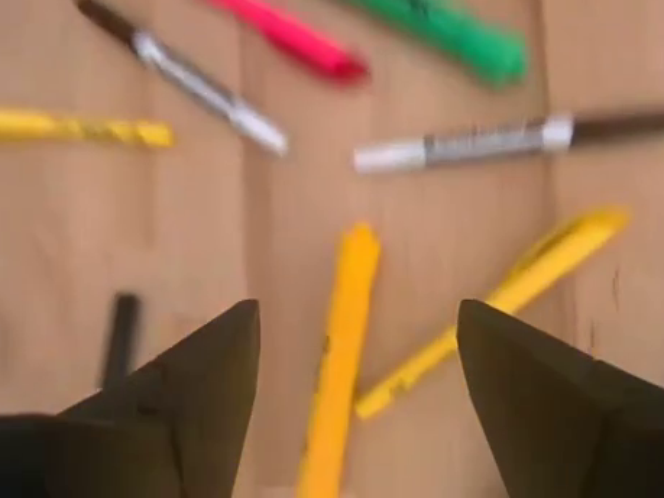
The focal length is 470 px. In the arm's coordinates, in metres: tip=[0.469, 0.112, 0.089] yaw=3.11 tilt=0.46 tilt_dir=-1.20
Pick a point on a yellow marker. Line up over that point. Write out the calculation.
Yellow marker: at (345, 303)
Spot straight below the gripper: (385, 296)
Error right in the picture ≈ -0.016 m
Error up in the picture ≈ -0.002 m
Picture right, in the arm's axes = (cos(yaw), sin(yaw)) = (cos(3.11), sin(3.11)) = (-1.000, 0.032)
Picture up, in the arm's axes = (-sin(yaw), cos(yaw)) = (-0.032, -1.000)
Move = error right × picture right + error up × picture up = -0.016 × (-1.000, 0.032) + (-0.002) × (-0.032, -1.000) = (0.016, 0.001) m
Goal = tip + move = (0.469, 0.112) + (0.016, 0.001) = (0.485, 0.113) m
Distance to move = √(0.016² + 0.001²) = 0.016 m
Lined up before moving (within 0.02 m)? 0.016 < 0.02, so yes
